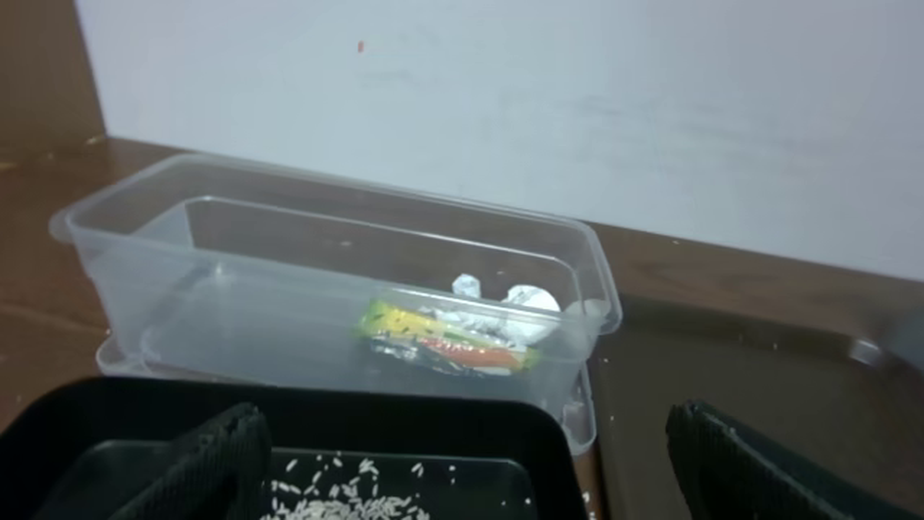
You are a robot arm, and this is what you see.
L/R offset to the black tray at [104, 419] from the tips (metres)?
From here, 0.196 m left.
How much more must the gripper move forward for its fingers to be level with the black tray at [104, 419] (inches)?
It's 4.6 in.
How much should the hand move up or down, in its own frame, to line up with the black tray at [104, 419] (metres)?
Shift 0.116 m down.
